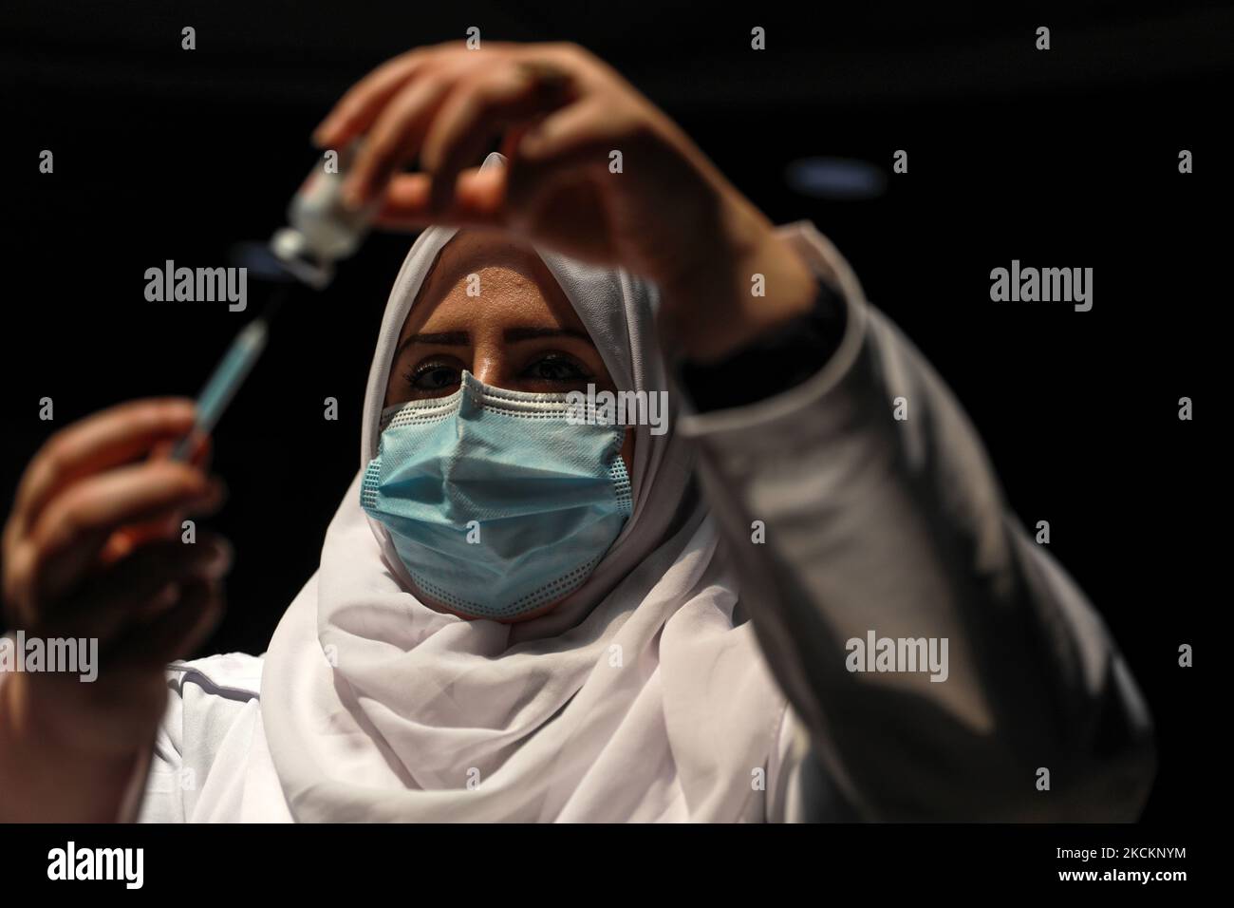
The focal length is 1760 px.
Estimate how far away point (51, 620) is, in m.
0.586
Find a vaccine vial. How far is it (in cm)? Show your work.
Position in the image: (322, 225)
Edge pixels: (300, 279), (356, 142)
Apparent size = √((356 - 300)² + (279 - 142)²) = 148 px
Physical size ≈ 5.0 cm
Distance from the camera = focal length × physical size / apparent size = 1760 × 5.0 / 148 = 59.5 cm
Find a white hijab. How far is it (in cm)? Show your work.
Position in the image: (543, 678)
Edge pixels: (287, 797), (711, 530)
Apparent size = √((711 - 287)² + (797 - 530)²) = 501 px
Physical size ≈ 23.9 cm
Distance from the camera = focal length × physical size / apparent size = 1760 × 23.9 / 501 = 84.0 cm
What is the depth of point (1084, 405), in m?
0.956
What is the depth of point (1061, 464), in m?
0.961
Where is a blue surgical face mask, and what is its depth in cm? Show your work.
Position in the image: (496, 496)
Edge pixels: (365, 473), (627, 518)
Apparent size = √((627 - 365)² + (518 - 473)²) = 266 px
Physical size ≈ 13.0 cm
Distance from the camera = focal length × physical size / apparent size = 1760 × 13.0 / 266 = 86.0 cm
